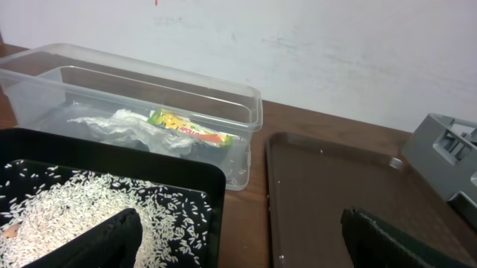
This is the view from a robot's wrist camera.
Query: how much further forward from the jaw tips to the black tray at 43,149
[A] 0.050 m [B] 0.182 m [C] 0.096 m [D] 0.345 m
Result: B
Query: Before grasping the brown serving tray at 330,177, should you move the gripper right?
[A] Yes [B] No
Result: A
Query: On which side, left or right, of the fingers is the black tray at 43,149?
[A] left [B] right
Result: A
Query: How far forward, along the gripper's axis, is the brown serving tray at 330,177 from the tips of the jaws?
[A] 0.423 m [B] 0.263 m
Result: B
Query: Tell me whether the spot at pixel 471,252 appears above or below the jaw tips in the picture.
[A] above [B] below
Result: B
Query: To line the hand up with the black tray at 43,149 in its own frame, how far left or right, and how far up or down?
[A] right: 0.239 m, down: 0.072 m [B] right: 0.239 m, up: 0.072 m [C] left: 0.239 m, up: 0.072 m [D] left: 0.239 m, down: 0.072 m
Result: D
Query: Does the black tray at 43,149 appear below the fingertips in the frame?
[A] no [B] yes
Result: A
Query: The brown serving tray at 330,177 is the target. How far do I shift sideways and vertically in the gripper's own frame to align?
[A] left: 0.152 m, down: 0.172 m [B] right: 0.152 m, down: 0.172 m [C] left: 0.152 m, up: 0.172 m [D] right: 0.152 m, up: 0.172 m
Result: B
